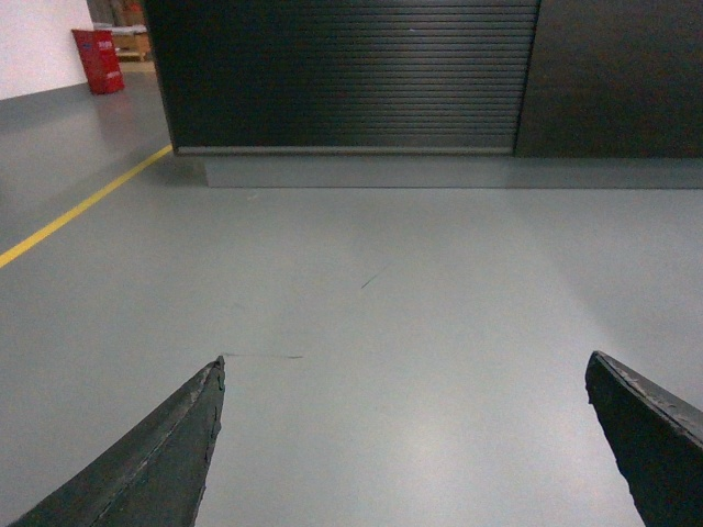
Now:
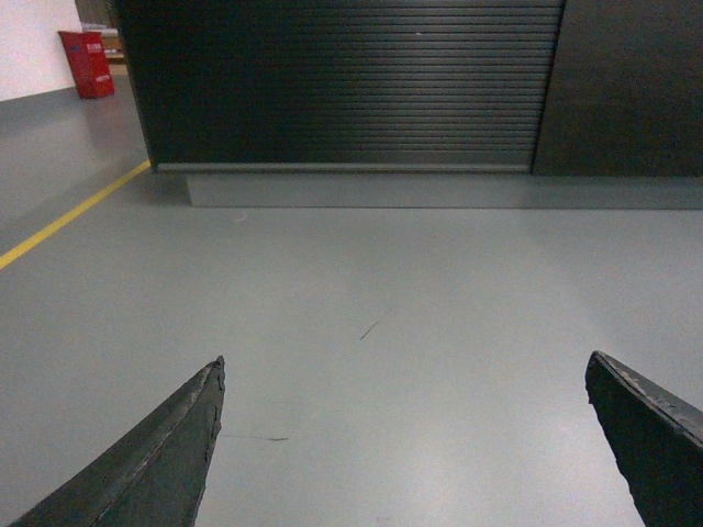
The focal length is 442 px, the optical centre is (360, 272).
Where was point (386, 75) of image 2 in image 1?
[383, 66]
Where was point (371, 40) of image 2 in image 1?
[371, 35]
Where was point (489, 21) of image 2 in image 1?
[474, 18]
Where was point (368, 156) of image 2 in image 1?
[368, 140]
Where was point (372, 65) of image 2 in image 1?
[372, 57]
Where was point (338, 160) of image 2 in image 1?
[341, 144]
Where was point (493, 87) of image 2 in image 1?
[479, 77]
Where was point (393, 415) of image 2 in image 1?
[390, 343]
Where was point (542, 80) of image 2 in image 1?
[521, 71]
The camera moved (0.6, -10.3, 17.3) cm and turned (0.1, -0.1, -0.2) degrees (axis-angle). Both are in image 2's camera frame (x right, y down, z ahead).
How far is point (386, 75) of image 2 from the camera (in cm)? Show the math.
In image 1: (383, 66)
Lens distortion: small
With the camera's turn undone = (383, 66) rotated by (-0.1, 0.1, 0.2) degrees = (384, 67)
Parallax in y = 67 - 75 = -8 px, too small to triangulate
Depth by eye: about 137.7 cm
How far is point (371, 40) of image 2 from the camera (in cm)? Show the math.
In image 1: (371, 35)
Lens distortion: small
With the camera's turn undone = (371, 35) rotated by (-0.1, 0.1, 0.2) degrees = (373, 36)
Parallax in y = 36 - 40 = -4 px, too small to triangulate
Depth by eye: about 133.0 cm
